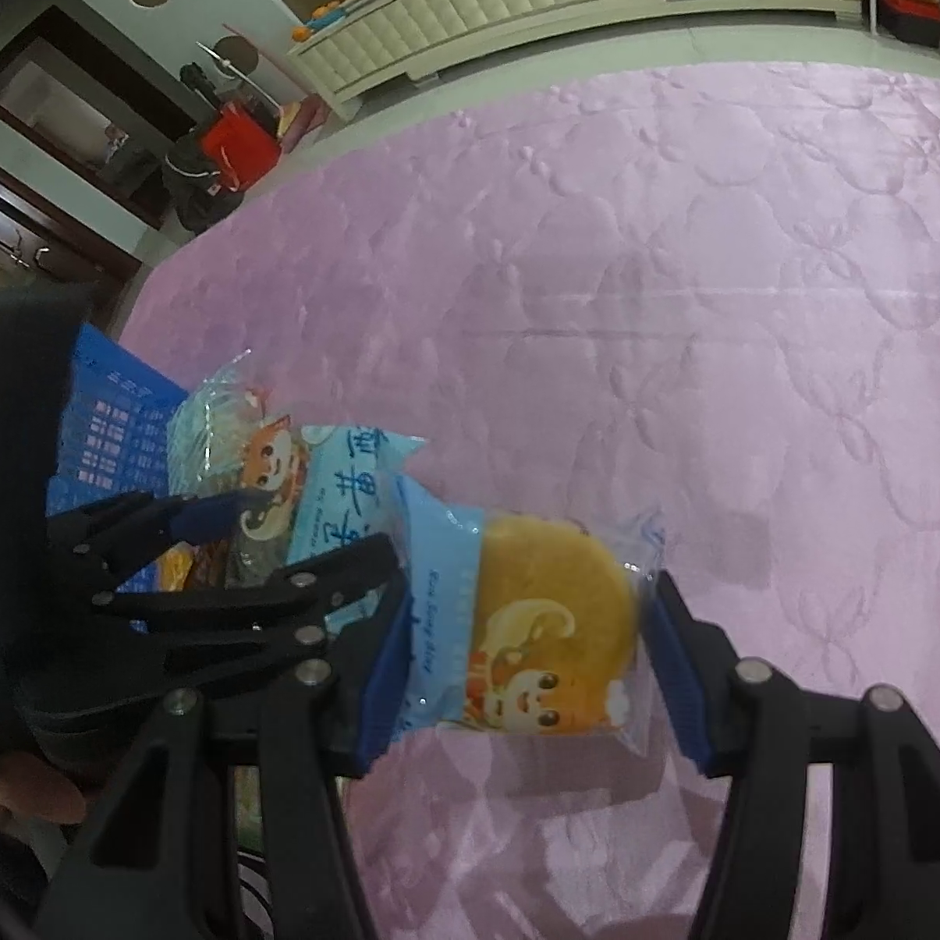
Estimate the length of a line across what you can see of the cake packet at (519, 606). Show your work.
Real size: about 5.2 cm
Edge pixels: (411, 603), (641, 611)
Size in pixels = sqrt((641 - 411)^2 + (611 - 603)^2) = 230 px
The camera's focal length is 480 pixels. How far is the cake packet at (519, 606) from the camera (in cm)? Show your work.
Distance from the camera = focal length * real size / size in pixels = 480 * 5.2 / 230 = 10.9 cm
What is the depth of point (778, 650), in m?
0.111
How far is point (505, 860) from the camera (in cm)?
11.7
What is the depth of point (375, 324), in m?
0.205
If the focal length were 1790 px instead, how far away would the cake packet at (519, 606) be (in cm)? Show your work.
Distance from the camera = focal length * real size / size in pixels = 1790 * 5.2 / 230 = 40.5 cm
